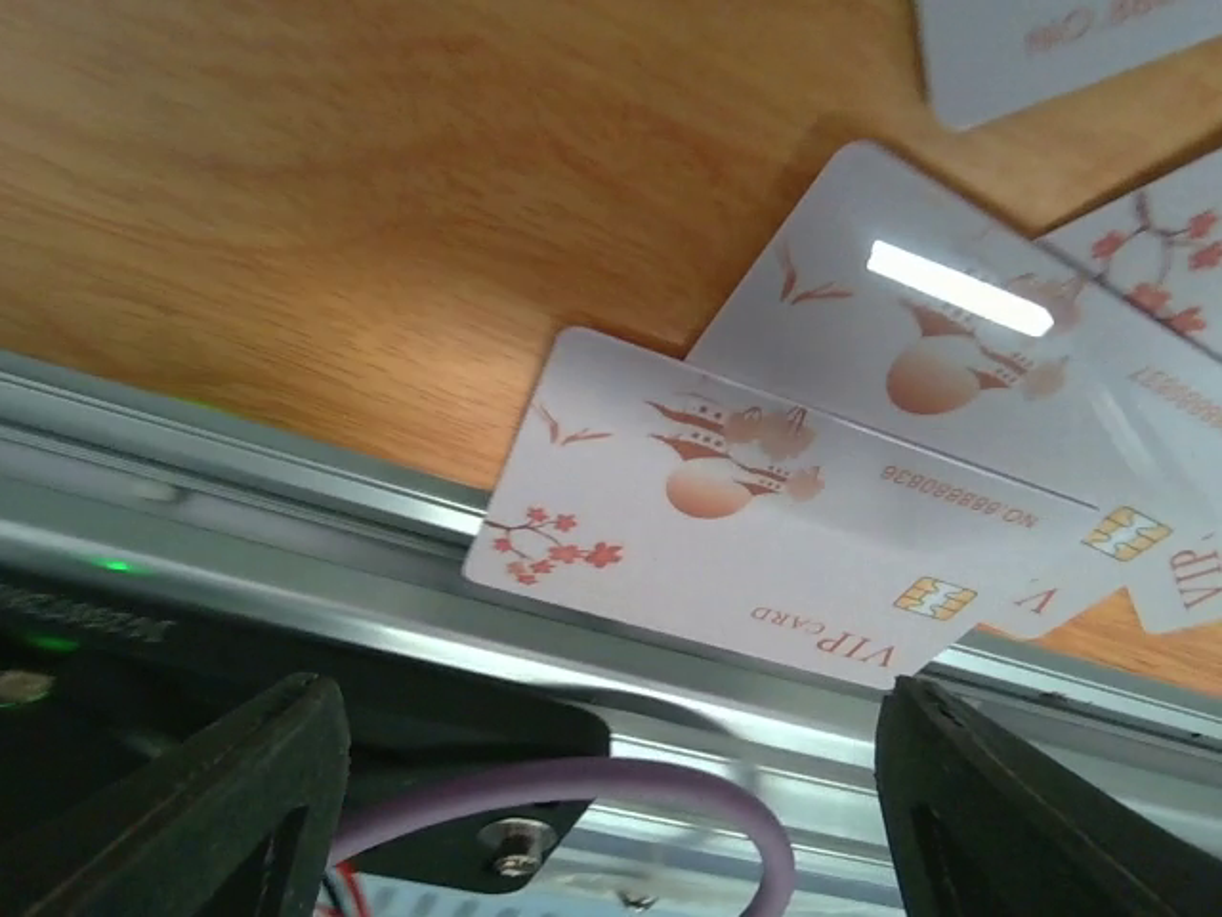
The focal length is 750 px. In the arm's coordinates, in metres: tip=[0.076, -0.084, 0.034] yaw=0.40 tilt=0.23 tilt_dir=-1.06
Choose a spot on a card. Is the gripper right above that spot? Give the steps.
Card: pixel (676, 501)
Going straight down, the gripper lands at: (607, 547)
Gap right in the picture ≈ 0.011 m
Gap up in the picture ≈ 0.010 m
Picture right, in the arm's axes = (cos(yaw), sin(yaw)) = (cos(0.40), sin(0.40)) = (0.921, 0.389)
Picture up, in the arm's axes = (-sin(yaw), cos(yaw)) = (-0.389, 0.921)
Move = gap right · picture right + gap up · picture up = 0.011 · (0.921, 0.389) + 0.010 · (-0.389, 0.921) = (0.006, 0.013) m
New position = tip + move = (0.076, -0.084) + (0.006, 0.013) = (0.082, -0.071) m
Distance to move = √(0.006² + 0.013²) = 0.014 m
Lined up (within 0.02 m)? 0.014 < 0.02, so yes
